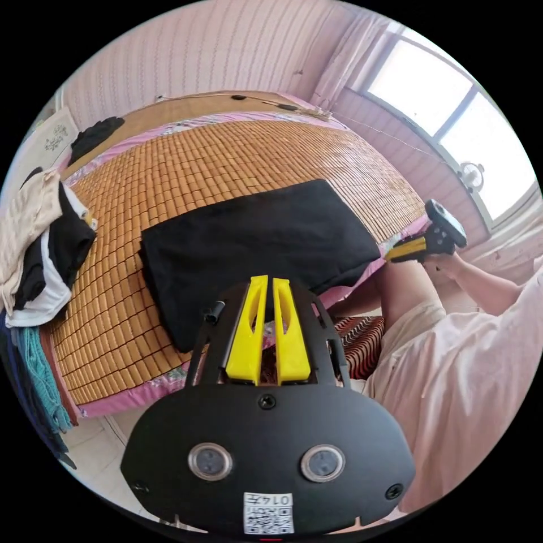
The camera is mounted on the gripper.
please estimate depth for pixel x=306, y=261
Answer in a sentence.
Answer:
In this image, the depth of pixel x=306, y=261 is roughly 36.1 cm.
What is the distance between the camera and pixel x=312, y=228? Answer in a sentence.
Answer:
In camera coordinates, pixel x=312, y=228 has a depth of 39.6 cm.
what's the gap in depth from pixel x=292, y=208 to pixel x=250, y=139
Answer in a sentence.
Answer:
Depth-wise, pixel x=250, y=139 exceeds pixel x=292, y=208 by 14.9 cm.
